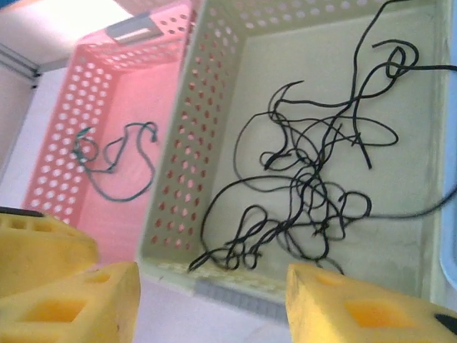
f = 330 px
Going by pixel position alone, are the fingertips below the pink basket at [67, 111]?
yes
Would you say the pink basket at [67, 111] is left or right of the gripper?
left
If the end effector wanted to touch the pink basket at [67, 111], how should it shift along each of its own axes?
19.5 cm to the left, 6.6 cm down and 35.3 cm forward
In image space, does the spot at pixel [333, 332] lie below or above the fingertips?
below
